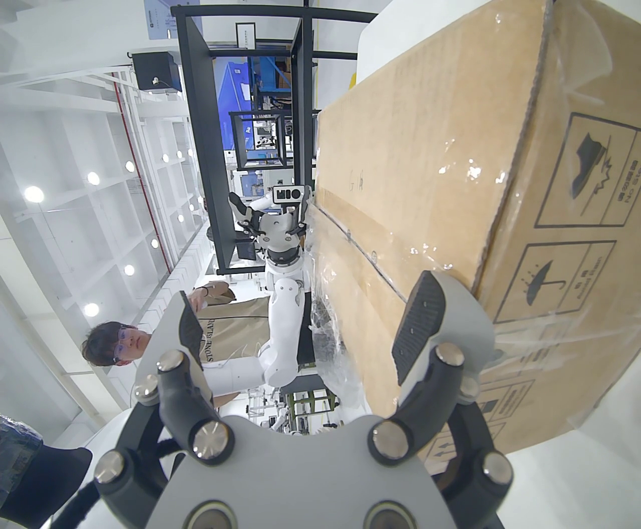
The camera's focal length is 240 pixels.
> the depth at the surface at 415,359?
I'd say 8.3 centimeters.
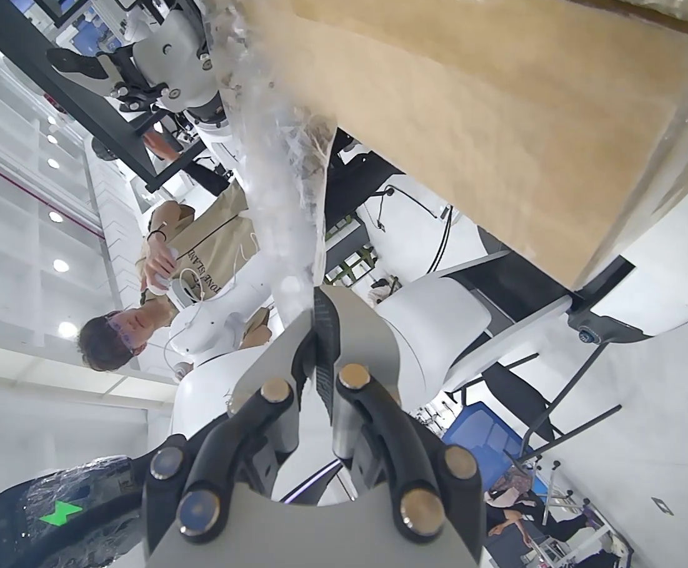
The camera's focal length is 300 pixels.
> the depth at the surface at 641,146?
I'd say 7.4 centimeters.
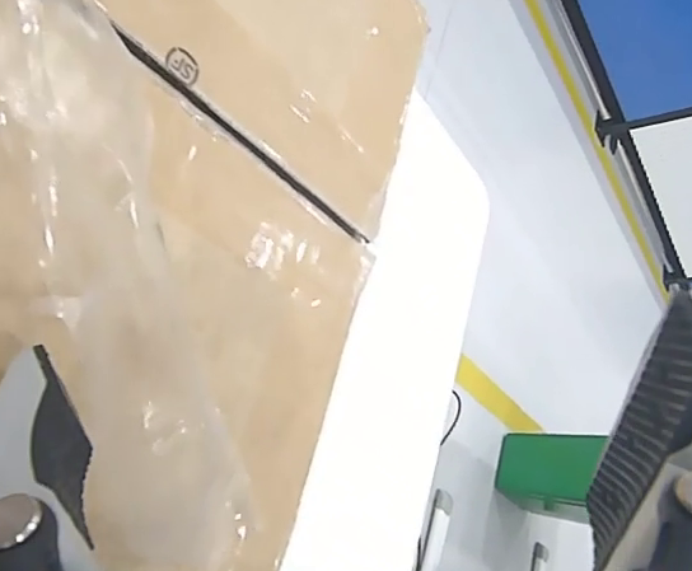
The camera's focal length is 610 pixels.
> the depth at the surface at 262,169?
I'd say 18.8 centimeters.
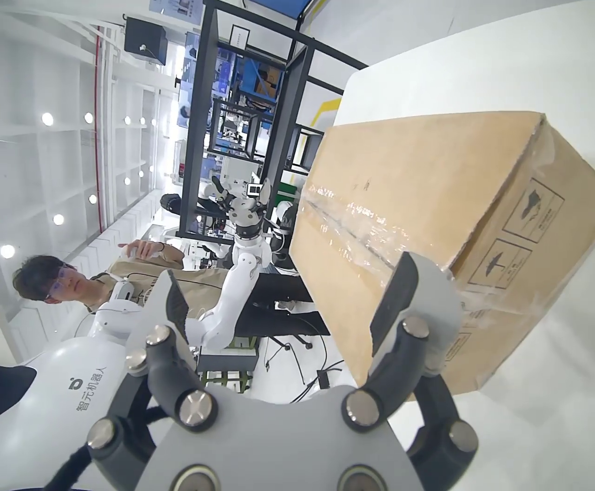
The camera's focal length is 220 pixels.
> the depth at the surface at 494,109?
I'd say 27.1 centimeters.
